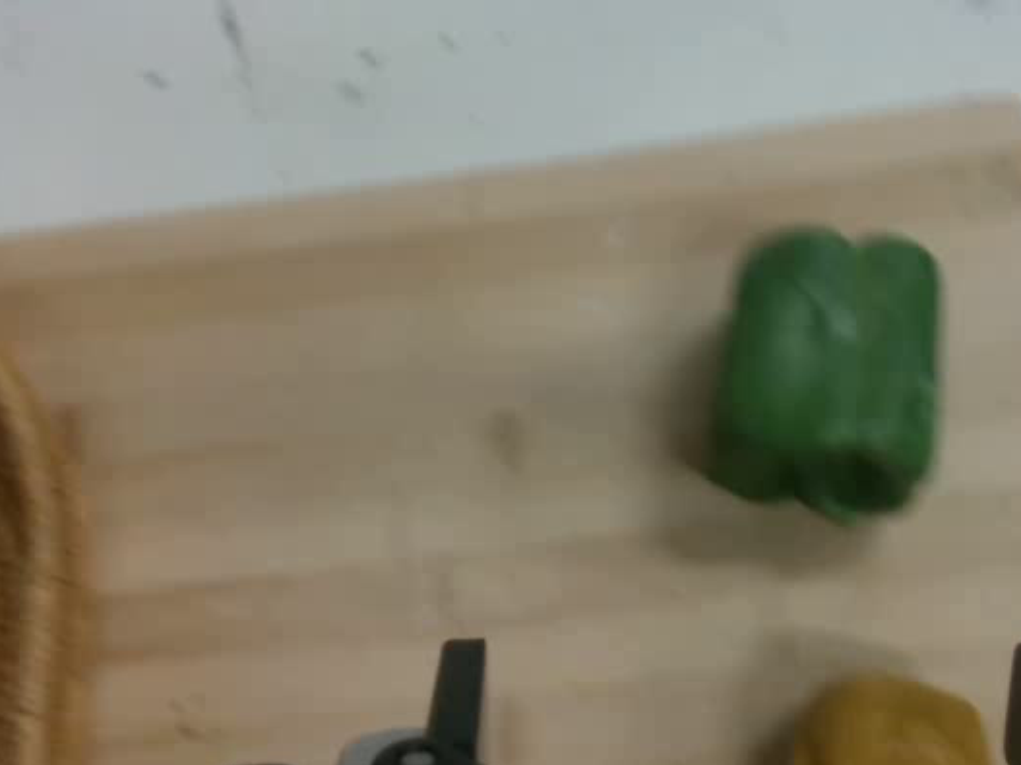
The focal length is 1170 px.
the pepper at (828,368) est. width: 60 millimeters.
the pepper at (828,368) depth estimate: 334 millimeters.
